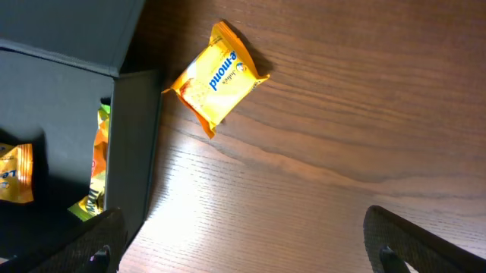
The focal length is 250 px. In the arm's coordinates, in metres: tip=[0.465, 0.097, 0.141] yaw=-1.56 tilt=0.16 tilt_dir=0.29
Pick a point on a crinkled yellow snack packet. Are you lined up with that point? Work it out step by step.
Crinkled yellow snack packet: at (16, 155)
Going straight down, the gripper lands at: (248, 129)
Error right in the picture: about -0.222 m
Error up in the picture: about -0.024 m
Picture right, in the arm's axes = (cos(yaw), sin(yaw)) = (cos(-1.56), sin(-1.56)) = (0.011, -1.000)
Picture up, in the arm's axes = (-sin(yaw), cos(yaw)) = (1.000, 0.011)
Move = error right * picture right + error up * picture up = -0.222 * (0.011, -1.000) + (-0.024) * (1.000, 0.011) = (-0.026, 0.222) m
Target = tip + move = (0.465, 0.097) + (-0.026, 0.222) = (0.439, 0.319) m
Length of the move = sqrt((-0.026)^2 + 0.222^2) = 0.224 m
Lined up (within 0.02 m)? 0.224 >= 0.02, so no
